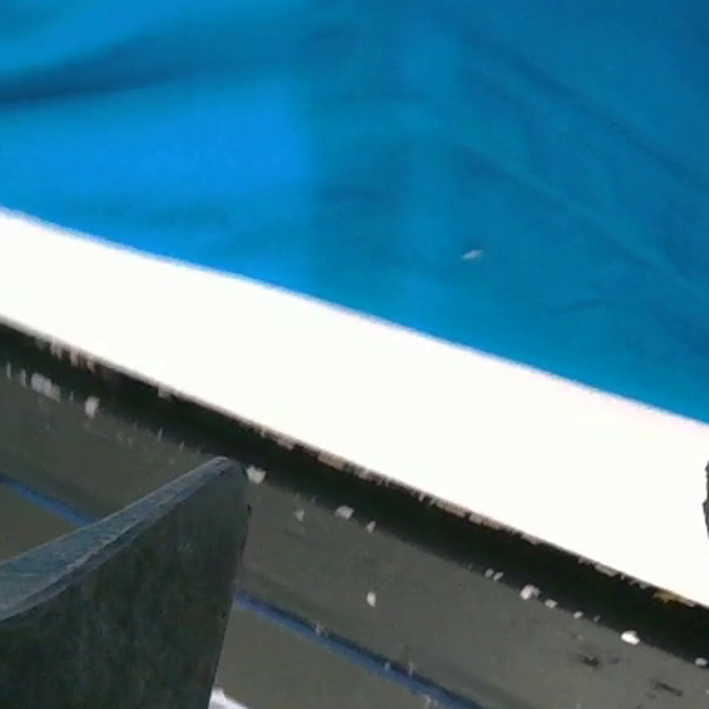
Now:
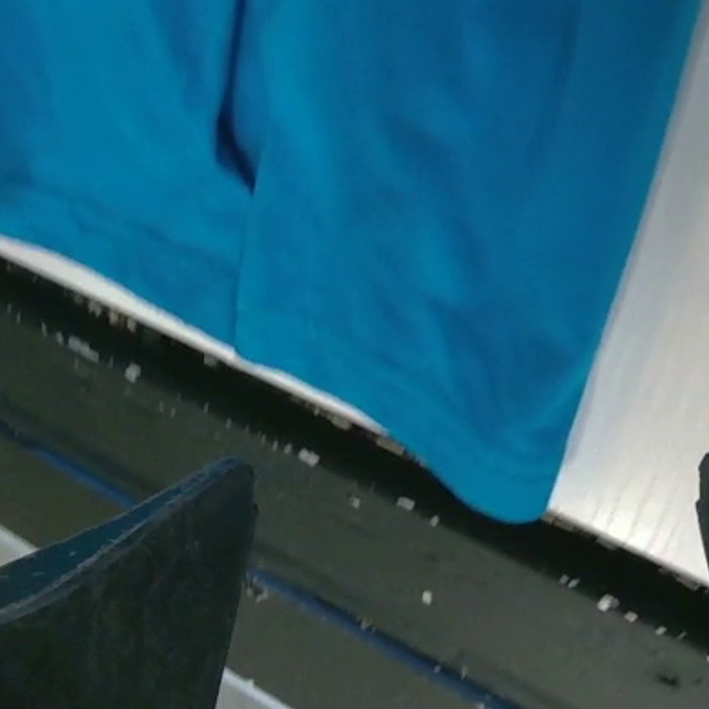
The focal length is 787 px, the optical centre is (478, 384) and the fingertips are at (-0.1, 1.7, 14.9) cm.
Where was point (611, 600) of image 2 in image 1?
[532, 589]
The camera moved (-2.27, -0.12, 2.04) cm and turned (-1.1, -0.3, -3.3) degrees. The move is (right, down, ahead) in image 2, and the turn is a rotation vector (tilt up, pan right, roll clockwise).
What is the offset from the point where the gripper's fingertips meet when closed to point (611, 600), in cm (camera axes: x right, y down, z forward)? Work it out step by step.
In image 1: (532, 589)
Lens distortion: small
Without the rotation = (532, 589) rotated by (1.1, 0.3, 3.3) degrees = (524, 576)
Disparity in x = 524 − 611 = -87 px
Pixels from centre = 524 − 478 = 46 px
Depth = (focal length × move right − pixels from centre × move ahead) ÷ disparity = (787 × (-2.27) − 46 × 2.04) ÷ (-87) = (-1786.49 − 93.84) ÷ (-87) = -1880.33 ÷ (-87) = 21.6 cm
Right of the camera = (x − centre x) × depth ÷ focal length = (611 − 478) × 21.6 ÷ 787 = 3.7 cm
Down from the camera = (y − centre y) × depth ÷ focal length = (600 − 384) × 21.6 ÷ 787 = 5.9 cm
From the fingertips = (right, down, depth) − fingertips = (3.7, 5.9, 21.6) − (-0.1, 1.7, 14.9) = (3.8, 4.2, 6.7) cm
Between the fingers? no
